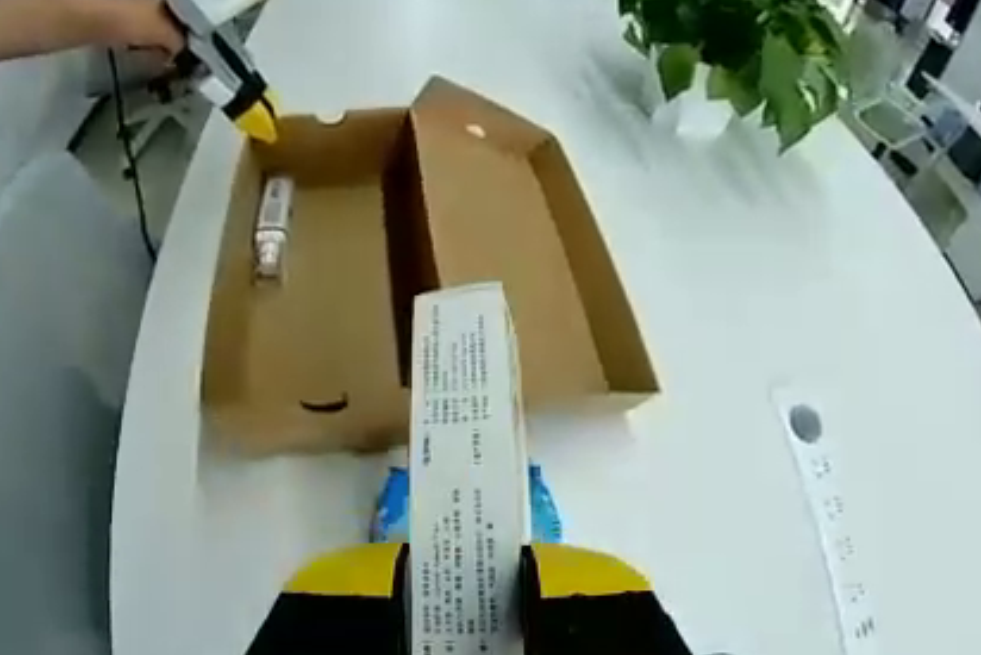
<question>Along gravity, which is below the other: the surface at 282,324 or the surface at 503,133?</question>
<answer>The surface at 282,324.</answer>
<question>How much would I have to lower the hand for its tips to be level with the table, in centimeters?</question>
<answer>Approx. 20.9 cm.</answer>
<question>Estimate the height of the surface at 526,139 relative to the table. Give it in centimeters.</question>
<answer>Approx. 4.7 cm.</answer>
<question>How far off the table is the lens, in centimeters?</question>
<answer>Approx. 34.4 cm.</answer>
